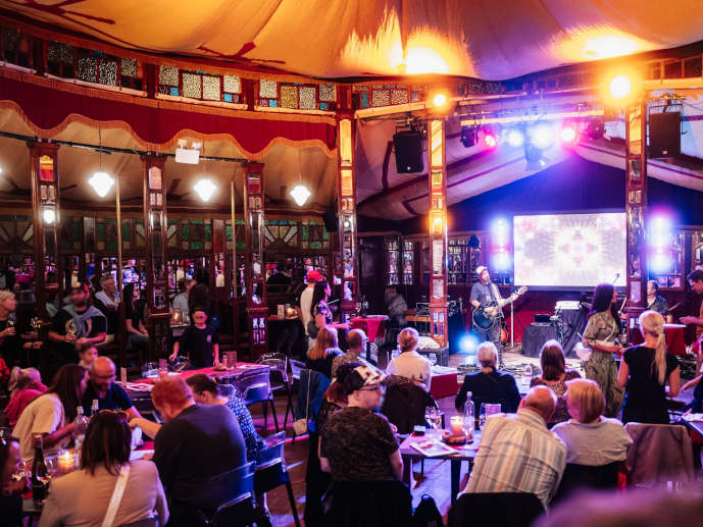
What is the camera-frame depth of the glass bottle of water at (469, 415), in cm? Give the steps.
Opposite edges: (468, 391), (470, 434)
Real span across the line of sight ≈ 28.1 cm
Span in pixels = √((470 - 468)² + (434 - 391)²) = 43 px
Focal length ≈ 640 px
Depth = focal length · real span / span in pixels = 640 · 28.1 / 43 = 418.2 cm
